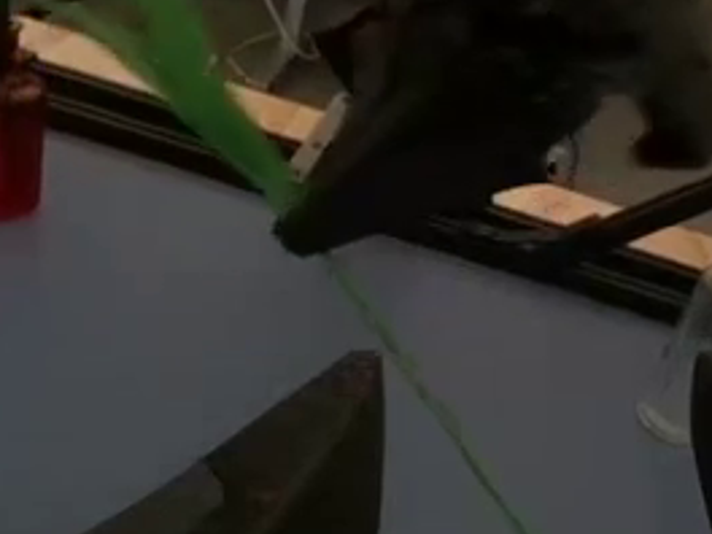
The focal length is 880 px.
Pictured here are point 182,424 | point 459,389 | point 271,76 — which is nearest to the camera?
point 182,424

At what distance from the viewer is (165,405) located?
49.7 centimetres

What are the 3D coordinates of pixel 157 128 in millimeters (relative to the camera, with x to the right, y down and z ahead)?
(-157, -113, 729)

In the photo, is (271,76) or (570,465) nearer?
(570,465)

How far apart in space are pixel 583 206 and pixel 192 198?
35.7 cm

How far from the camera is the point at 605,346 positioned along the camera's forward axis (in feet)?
2.08

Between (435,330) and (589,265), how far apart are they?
0.17m

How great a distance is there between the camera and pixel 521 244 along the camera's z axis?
0.69 m

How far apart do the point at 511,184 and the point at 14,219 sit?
0.43 m

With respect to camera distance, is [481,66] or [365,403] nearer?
[365,403]

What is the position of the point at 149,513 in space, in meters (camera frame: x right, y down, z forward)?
(-0.015, 0.018, 0.068)

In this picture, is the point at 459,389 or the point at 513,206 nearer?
the point at 459,389

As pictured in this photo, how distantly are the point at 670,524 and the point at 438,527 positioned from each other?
14.5cm

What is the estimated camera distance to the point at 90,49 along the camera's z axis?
830 millimetres

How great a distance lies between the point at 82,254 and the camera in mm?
595

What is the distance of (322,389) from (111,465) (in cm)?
39.0

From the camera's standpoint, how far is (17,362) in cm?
50.3

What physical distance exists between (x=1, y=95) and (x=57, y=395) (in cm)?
19.6

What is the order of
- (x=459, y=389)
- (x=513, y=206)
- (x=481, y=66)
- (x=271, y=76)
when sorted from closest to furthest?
(x=481, y=66) < (x=459, y=389) < (x=513, y=206) < (x=271, y=76)

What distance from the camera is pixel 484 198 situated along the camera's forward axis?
275 mm

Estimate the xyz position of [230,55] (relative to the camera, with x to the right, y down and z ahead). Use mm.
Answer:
(-412, -715, 3005)

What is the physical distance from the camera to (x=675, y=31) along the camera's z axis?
207mm

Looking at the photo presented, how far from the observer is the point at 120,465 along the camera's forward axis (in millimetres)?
458
